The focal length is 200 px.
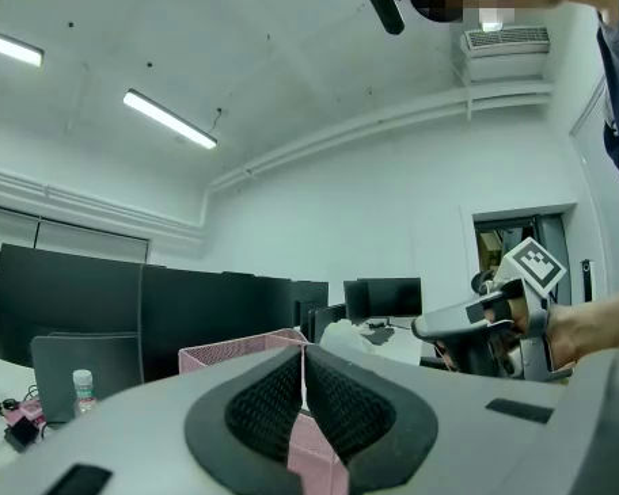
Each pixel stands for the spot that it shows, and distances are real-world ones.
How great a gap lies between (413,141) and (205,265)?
3685 mm

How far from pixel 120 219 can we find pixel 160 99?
1.67 m

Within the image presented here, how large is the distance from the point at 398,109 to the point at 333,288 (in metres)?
2.01

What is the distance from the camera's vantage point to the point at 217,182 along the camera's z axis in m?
3.04

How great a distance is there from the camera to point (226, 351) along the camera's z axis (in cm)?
38.0

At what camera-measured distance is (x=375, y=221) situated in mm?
2133

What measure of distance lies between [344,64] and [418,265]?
7.228ft

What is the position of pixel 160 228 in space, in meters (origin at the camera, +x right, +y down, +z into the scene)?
(-2.311, -0.300, 2.742)

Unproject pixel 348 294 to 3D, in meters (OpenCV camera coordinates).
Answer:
(0.244, 0.298, 1.260)

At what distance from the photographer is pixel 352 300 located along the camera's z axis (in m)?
1.30

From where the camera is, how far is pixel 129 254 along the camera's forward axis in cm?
247.4

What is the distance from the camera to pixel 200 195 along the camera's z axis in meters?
3.30

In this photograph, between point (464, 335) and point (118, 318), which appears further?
point (118, 318)

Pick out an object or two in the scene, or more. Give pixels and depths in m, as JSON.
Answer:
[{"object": "organizer", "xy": [238, 347], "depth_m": 0.408}]

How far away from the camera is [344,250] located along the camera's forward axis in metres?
2.25

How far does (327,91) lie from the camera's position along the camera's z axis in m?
2.04

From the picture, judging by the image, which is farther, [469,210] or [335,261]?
[335,261]

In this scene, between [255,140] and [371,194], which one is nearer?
[371,194]
